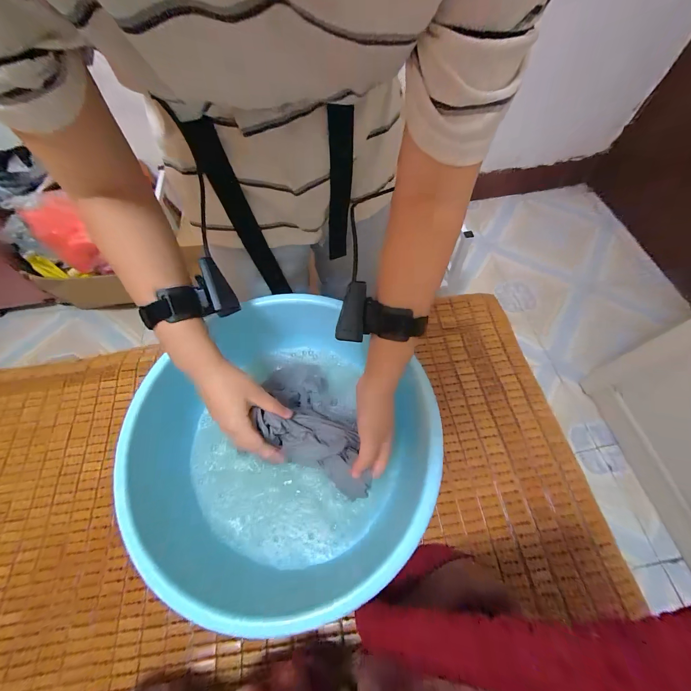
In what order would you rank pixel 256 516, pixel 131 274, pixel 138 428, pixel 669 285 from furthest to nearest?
pixel 669 285 > pixel 256 516 > pixel 138 428 > pixel 131 274

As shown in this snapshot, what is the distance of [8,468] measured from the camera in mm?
473

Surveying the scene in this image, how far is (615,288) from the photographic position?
108.1 cm

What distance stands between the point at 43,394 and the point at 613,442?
142.0 centimetres

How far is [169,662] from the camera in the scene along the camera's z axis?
0.371 metres

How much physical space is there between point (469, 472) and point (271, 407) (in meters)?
0.321

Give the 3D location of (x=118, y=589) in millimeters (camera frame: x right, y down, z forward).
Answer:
(-310, 334, 404)

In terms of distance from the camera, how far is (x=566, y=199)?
4.071 ft

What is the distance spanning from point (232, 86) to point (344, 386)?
1.243ft

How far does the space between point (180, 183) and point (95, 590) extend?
562mm

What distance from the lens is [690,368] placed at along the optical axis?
77.2 cm

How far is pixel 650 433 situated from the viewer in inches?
32.71

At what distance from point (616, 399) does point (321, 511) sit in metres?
1.019

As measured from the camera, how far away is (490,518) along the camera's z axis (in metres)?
0.427

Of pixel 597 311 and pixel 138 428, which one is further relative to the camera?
pixel 597 311

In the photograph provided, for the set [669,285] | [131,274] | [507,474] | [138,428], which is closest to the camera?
[131,274]

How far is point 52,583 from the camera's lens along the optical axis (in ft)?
1.341

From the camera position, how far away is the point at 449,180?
10.03 inches

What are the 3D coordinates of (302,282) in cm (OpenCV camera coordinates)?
(-7.6, -11.2, 52.3)

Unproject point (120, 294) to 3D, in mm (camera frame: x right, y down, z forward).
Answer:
(-944, -213, 1238)

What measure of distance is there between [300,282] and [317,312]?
0.198 feet

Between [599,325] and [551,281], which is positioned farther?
[551,281]

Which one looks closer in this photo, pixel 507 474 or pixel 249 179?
pixel 249 179
